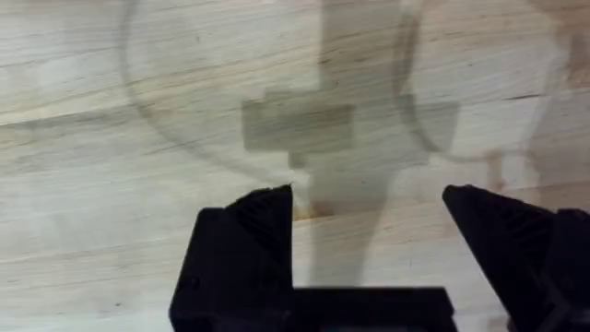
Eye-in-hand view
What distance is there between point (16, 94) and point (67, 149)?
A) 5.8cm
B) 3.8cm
A
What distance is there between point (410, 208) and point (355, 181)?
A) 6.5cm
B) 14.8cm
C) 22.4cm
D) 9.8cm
A
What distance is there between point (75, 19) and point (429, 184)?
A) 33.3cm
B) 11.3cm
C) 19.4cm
A
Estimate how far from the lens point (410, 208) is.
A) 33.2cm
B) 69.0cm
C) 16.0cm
A
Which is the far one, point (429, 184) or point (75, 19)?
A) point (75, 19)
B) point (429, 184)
B
